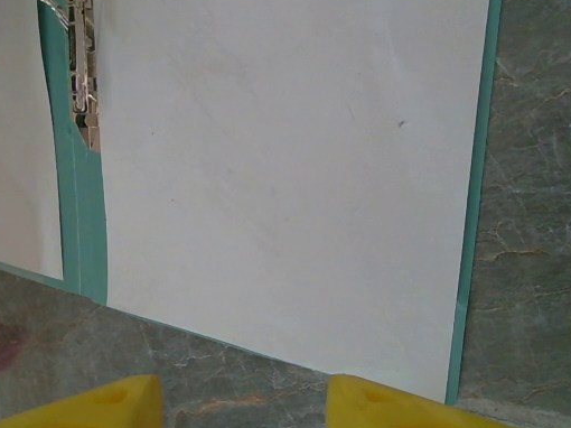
1. How far in front of the end effector tip, along its axis, is the files @ (283, 156)?
Counting only the direction the gripper points, the files @ (283, 156) is ahead of the jaw tips by 13.4 cm.
2. Distance from the end of the fingers to the folder @ (73, 206), please.
The gap between the jaw tips and the folder @ (73, 206) is about 25.7 cm.
3. How far to the side of the end effector does the files @ (283, 156) lie?
Centering the tool tip on the files @ (283, 156) calls for a sideways translation of 1.9 cm to the right.
